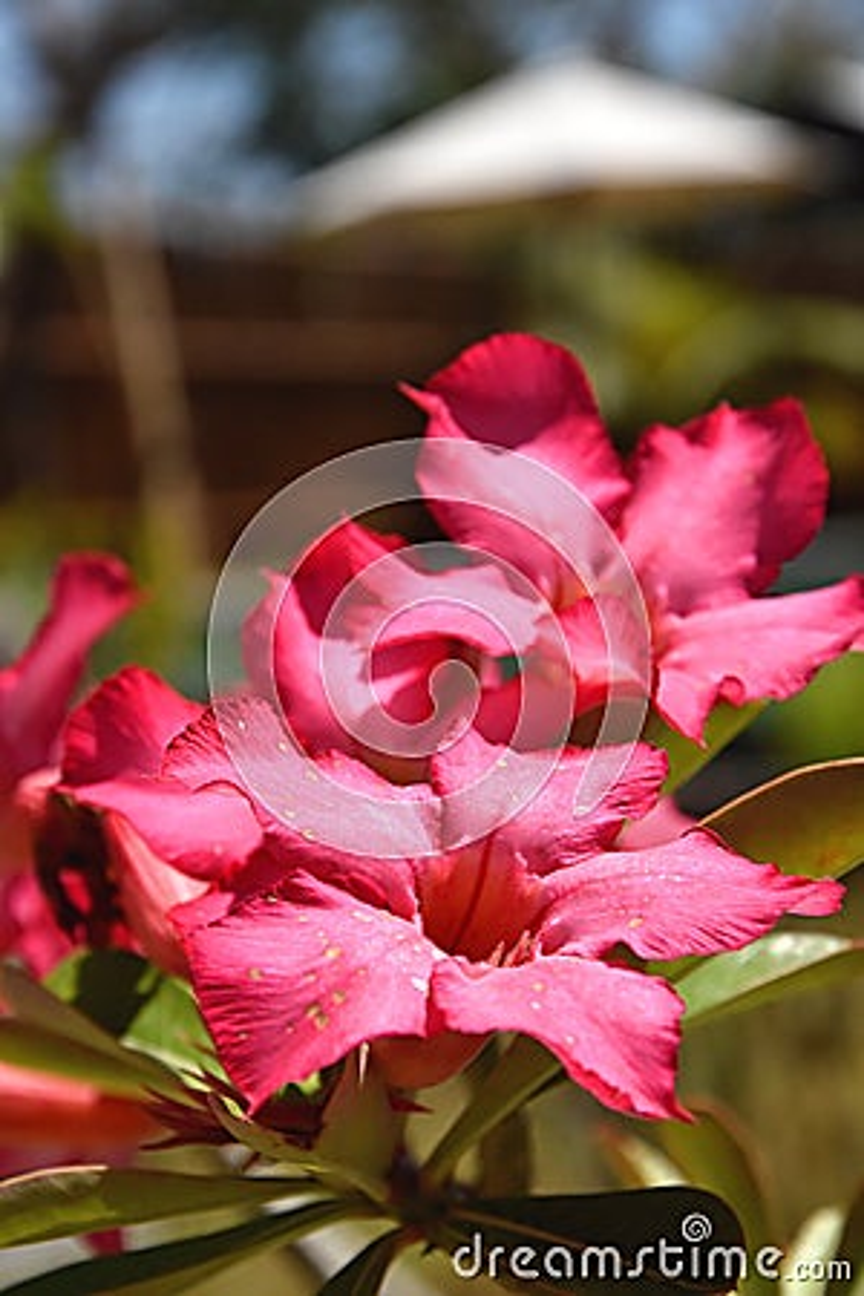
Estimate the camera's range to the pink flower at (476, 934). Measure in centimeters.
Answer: Around 37.6 cm.
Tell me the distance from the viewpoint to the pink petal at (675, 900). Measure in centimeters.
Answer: Around 35.9 cm.
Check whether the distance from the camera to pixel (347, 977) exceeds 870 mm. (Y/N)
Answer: N.
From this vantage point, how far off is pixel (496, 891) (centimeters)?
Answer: Around 37.6 cm.
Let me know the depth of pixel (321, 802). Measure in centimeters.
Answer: Around 36.7 cm.
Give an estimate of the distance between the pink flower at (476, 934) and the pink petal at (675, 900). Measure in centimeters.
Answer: Around 2.8 cm.
